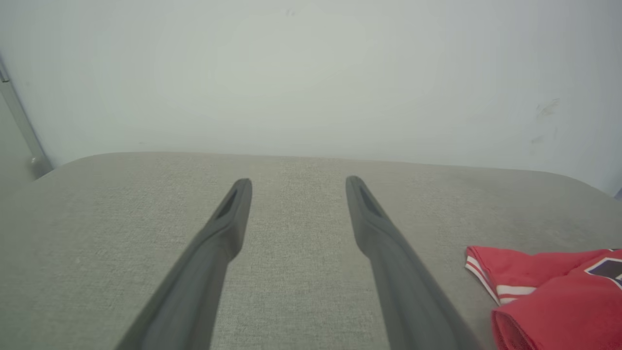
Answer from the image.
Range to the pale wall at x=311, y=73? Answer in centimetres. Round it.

That's 56 cm.

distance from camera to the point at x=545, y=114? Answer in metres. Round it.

0.66 m from the camera.

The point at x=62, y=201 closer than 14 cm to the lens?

no

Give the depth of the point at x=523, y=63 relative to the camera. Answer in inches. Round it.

It's 23 in away.

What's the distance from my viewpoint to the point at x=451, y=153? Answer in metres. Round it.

Close to 0.70 m.

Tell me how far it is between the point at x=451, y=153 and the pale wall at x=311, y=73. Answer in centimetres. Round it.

That's roughly 47 cm.

